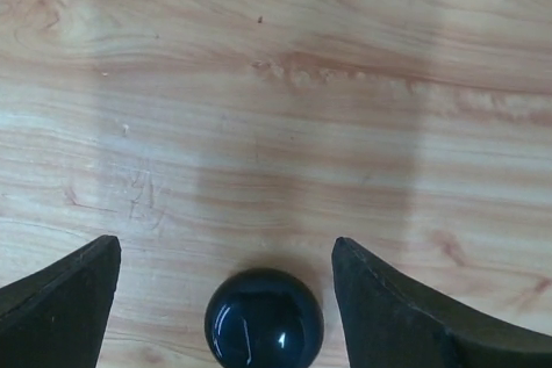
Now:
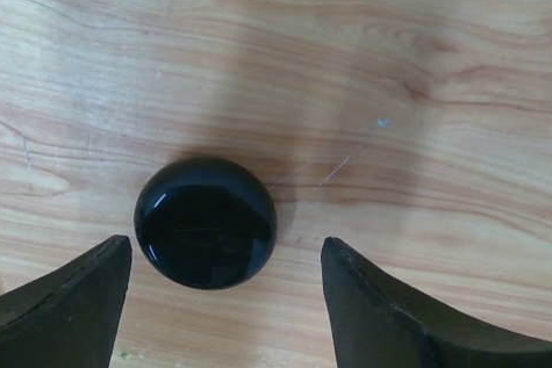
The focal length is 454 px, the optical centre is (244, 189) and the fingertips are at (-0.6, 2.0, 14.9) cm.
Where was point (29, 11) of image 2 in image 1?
[64, 238]
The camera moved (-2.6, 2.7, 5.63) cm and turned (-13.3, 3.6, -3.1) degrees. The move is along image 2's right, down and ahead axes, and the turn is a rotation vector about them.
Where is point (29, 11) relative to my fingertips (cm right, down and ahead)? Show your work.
Same point in image 1: (64, 238)
Lens distortion: small
With the camera's turn undone = (64, 238) rotated by (13.3, -3.6, 3.1) degrees = (30, 121)
Parallax in y = 121 - 11 = 110 px
Pixels from centre = 121 - 189 = -68 px
Depth = (focal length · move down - pixels from centre · move ahead) / parallax = (454 · 2.7 - (-68) · 5.63) / 110 = (1225.8 - (-382.84)) / 110 = 1608.64 / 110 = 14.6 cm
Right of the camera = (x - centre x) · depth / focal length = (29 - 244) · 14.6 / 454 = -6.9 cm
Down from the camera = (y - centre y) · depth / focal length = (11 - 189) · 14.6 / 454 = -5.7 cm
From the fingertips = (right, down, depth) - fingertips = (-6.9, -5.7, 14.6) - (-0.6, 2.0, 14.9) = (-6.3, -7.7, -0.3) cm
Would closing now pinch that exact spot? no
